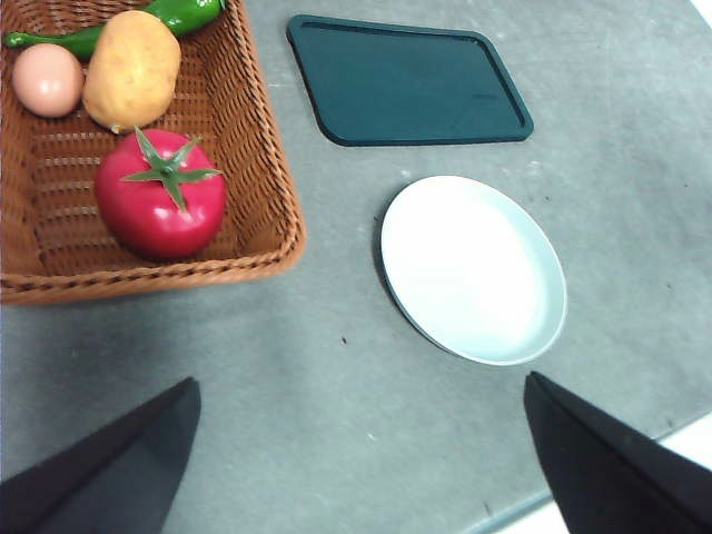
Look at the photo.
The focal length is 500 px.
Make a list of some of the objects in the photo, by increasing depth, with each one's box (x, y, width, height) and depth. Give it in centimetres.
1. red tomato: [95, 129, 131, 130]; 30.7 cm
2. brown wicker basket: [0, 0, 305, 304]; 33.7 cm
3. brown egg: [12, 43, 71, 75]; 34.6 cm
4. yellow potato: [82, 10, 98, 124]; 34.7 cm
5. white plate: [380, 176, 187, 189]; 46.7 cm
6. dark green tray: [287, 14, 246, 132]; 52.9 cm

